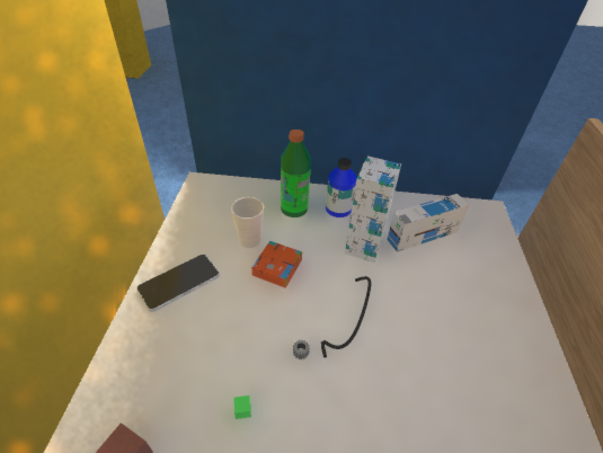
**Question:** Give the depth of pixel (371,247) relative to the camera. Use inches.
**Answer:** approximately 32.3 in

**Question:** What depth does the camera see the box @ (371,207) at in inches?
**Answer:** approximately 29.7 in

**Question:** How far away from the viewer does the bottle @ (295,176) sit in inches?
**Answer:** approximately 33.7 in

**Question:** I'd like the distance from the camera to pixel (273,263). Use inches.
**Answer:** approximately 31.6 in

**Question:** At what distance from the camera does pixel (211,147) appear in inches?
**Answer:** approximately 42.6 in

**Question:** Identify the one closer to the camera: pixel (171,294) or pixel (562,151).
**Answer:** pixel (171,294)

